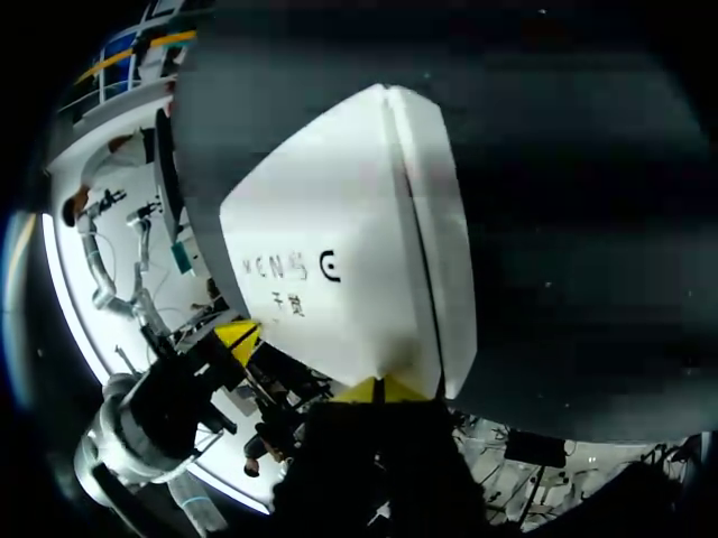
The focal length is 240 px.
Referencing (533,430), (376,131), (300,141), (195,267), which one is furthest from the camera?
(195,267)

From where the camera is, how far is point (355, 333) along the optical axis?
108 millimetres

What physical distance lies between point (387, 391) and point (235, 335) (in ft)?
0.524

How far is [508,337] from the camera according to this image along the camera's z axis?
119mm

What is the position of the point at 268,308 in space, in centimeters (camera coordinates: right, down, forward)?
(-8.4, 1.7, 17.2)

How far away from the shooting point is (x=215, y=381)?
16.5cm

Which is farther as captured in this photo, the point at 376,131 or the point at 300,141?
the point at 300,141

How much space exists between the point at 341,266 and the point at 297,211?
0.037m

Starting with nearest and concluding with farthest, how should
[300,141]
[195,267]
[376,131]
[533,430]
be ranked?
[376,131], [300,141], [533,430], [195,267]

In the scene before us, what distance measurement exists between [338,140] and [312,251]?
0.052 metres

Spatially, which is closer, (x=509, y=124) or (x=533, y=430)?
(x=509, y=124)

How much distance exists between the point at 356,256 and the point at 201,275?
2.858 m

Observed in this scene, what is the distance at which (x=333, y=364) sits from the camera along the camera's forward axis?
136 millimetres

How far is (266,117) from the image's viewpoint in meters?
0.145

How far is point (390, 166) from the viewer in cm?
7.0

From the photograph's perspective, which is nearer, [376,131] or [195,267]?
[376,131]

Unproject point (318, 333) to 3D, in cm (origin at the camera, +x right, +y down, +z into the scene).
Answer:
(-3.3, 2.7, 13.2)

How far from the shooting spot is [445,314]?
0.089 m

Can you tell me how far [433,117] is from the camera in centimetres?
7.6

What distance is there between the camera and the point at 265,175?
0.380ft

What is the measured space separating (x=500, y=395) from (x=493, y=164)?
0.152m

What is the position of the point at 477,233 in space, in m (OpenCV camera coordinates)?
(0.049, -0.026, 0.104)

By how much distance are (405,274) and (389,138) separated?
48 mm
